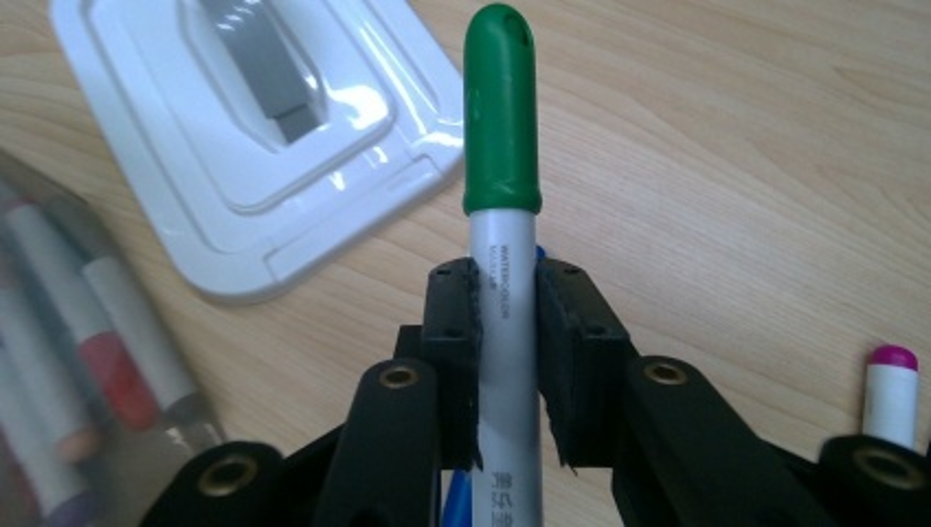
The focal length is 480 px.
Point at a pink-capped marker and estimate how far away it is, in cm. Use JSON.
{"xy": [892, 385], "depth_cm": 18.7}
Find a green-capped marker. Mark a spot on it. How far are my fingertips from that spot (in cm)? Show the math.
Where the fingertips would meet: at (502, 291), depth ≈ 11.2 cm
Green-capped marker: at (501, 108), depth ≈ 10.2 cm
Forward = object depth − fingertip depth = 10.2 − 11.2 = -1.0 cm
Right of the fingertips ≈ -0.1 cm
Down from the fingertips ≈ -4.0 cm
Distance = √(forward² + right² + down²) = √((-1.0)² + (-0.1)² + (-4.0)²) = 4.1 cm
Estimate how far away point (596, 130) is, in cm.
23.9
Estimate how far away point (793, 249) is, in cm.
21.7
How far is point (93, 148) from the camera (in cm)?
25.9
